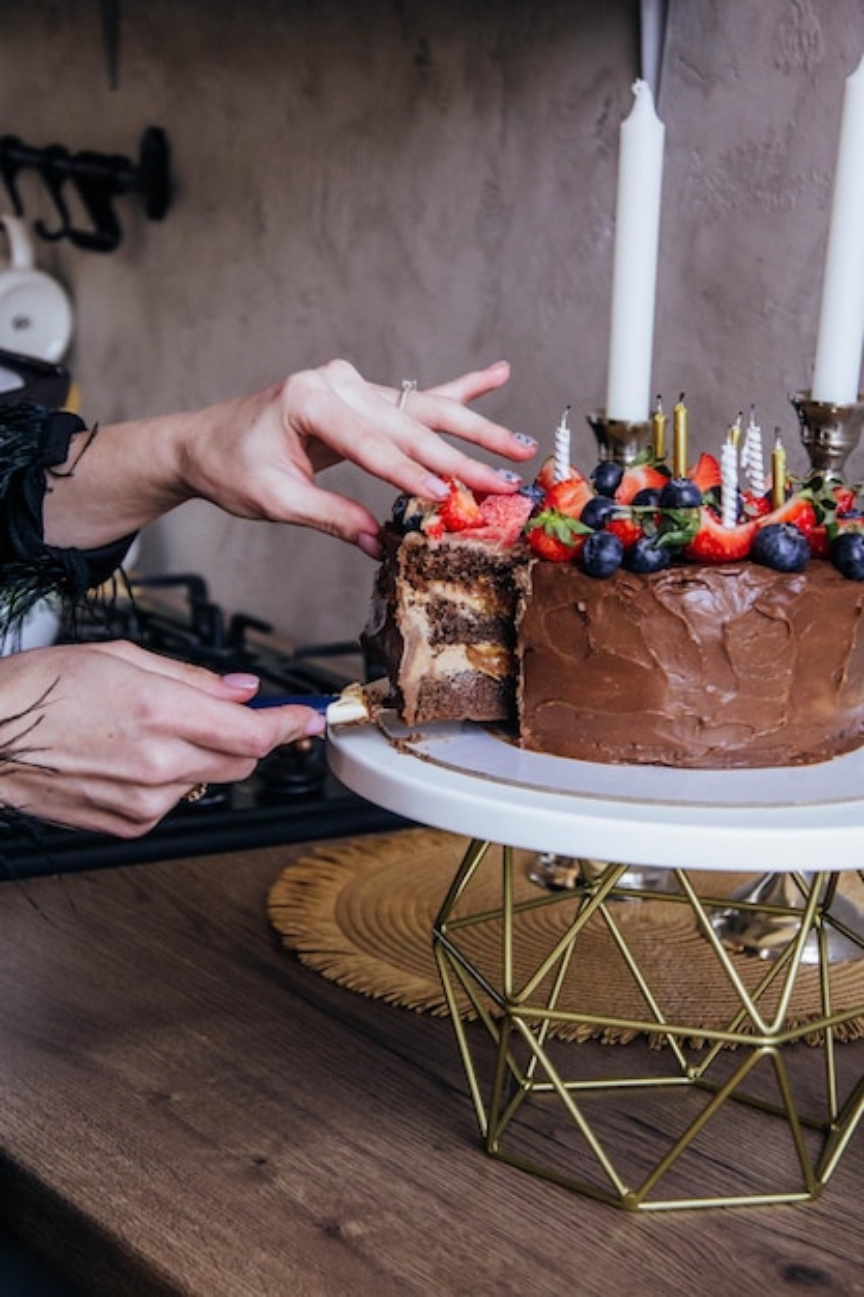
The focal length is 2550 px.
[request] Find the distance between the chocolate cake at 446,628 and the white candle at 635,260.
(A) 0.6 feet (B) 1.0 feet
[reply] (B)
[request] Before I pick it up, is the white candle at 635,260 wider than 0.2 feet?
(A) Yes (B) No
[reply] (B)
